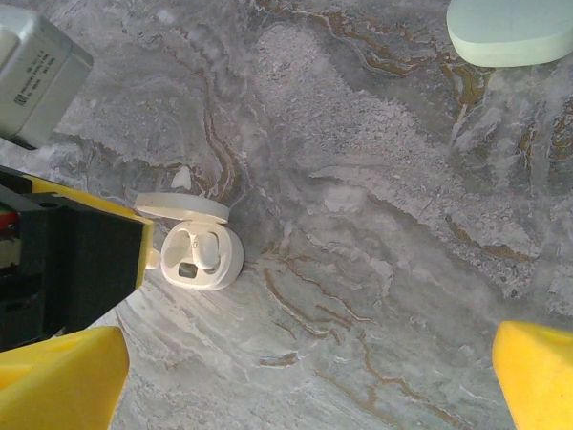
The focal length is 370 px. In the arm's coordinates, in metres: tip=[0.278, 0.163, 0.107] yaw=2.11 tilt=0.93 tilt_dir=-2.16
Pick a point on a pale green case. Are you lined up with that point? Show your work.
Pale green case: at (524, 14)
Spot straight below the gripper: (412, 341)
Error right in the image ≈ 0.072 m
Error up in the image ≈ 0.127 m
Image right, in the arm's axes = (cos(yaw), sin(yaw)) = (cos(2.11), sin(2.11)) = (-0.513, 0.858)
Image up, in the arm's axes = (-sin(yaw), cos(yaw)) = (-0.858, -0.513)
Move = error right × image right + error up × image up = 0.072 × (-0.513, 0.858) + 0.127 × (-0.858, -0.513) = (-0.146, -0.003) m
Target = tip + move = (0.278, 0.163) + (-0.146, -0.003) = (0.132, 0.160) m
Length of the move = √((-0.146)² + (-0.003)²) = 0.146 m
Lined up (within 0.02 m)? 0.146 ≥ 0.02, so no
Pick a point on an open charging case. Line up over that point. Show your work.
Open charging case: at (201, 254)
Spot straight below the gripper: (412, 341)
Error right in the image ≈ -0.107 m
Error up in the image ≈ 0.049 m
Image right, in the arm's axes = (cos(yaw), sin(yaw)) = (cos(2.11), sin(2.11)) = (-0.513, 0.858)
Image up, in the arm's axes = (-sin(yaw), cos(yaw)) = (-0.858, -0.513)
Move = error right × image right + error up × image up = -0.107 × (-0.513, 0.858) + 0.049 × (-0.858, -0.513) = (0.013, -0.117) m
Target = tip + move = (0.278, 0.163) + (0.013, -0.117) = (0.291, 0.046) m
Length of the move = √(0.013² + (-0.117)²) = 0.118 m
Lined up already (within 0.02 m)? 0.118 ≥ 0.02, so no
